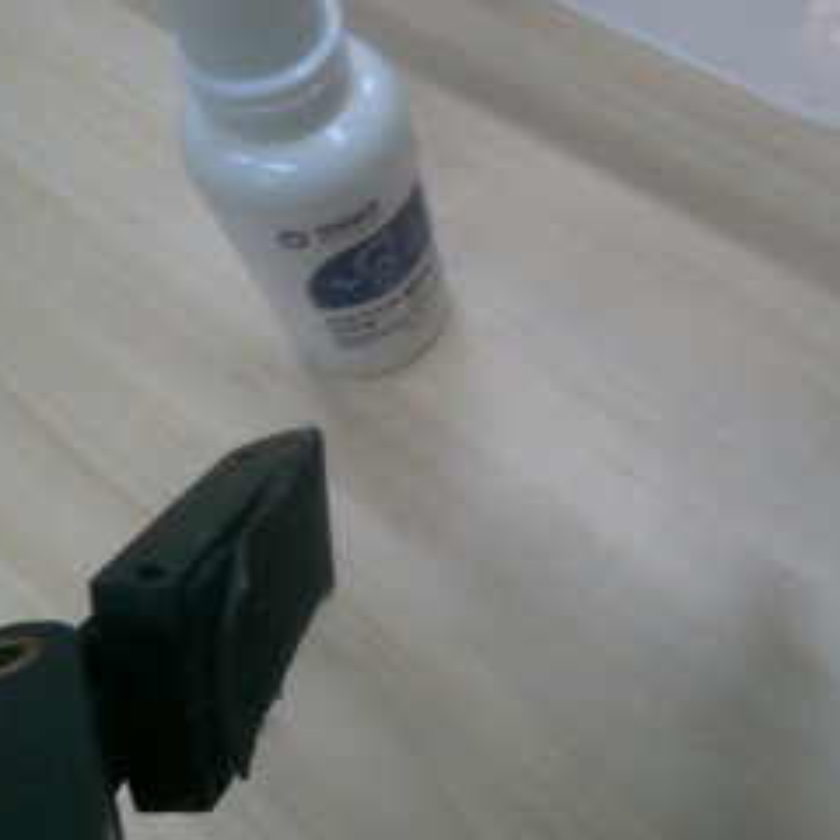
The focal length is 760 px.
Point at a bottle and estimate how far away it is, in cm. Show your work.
Position in the image: (320, 211)
Edges: (206, 202), (415, 155)
Size in the image = sqrt((415 - 206)**2 + (202 - 155)**2) = 214 px
Physical size ~ 2.8 cm
Depth = focal length * physical size / size in the image = 760 * 2.8 / 214 = 9.9 cm
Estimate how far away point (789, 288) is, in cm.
14.4
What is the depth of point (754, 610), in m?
0.121
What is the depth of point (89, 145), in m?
0.162
